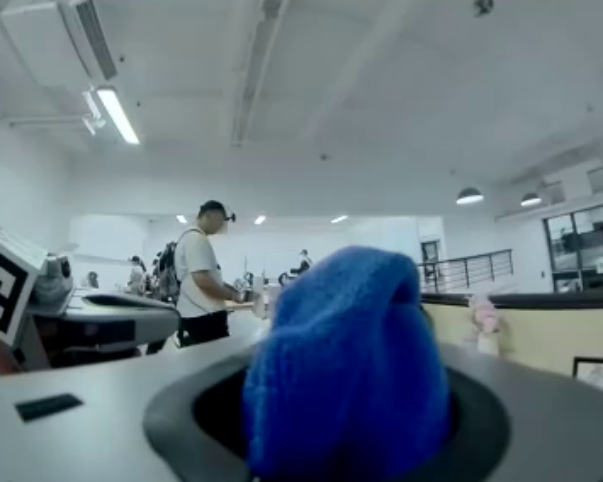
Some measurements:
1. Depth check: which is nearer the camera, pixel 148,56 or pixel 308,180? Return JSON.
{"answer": "pixel 148,56"}
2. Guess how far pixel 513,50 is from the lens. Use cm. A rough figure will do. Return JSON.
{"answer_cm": 191}
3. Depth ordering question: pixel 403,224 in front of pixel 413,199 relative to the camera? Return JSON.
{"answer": false}
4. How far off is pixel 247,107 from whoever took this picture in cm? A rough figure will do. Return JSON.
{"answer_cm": 326}
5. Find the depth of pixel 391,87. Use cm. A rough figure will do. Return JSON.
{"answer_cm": 293}
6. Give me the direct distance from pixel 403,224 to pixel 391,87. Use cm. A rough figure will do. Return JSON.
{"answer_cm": 369}
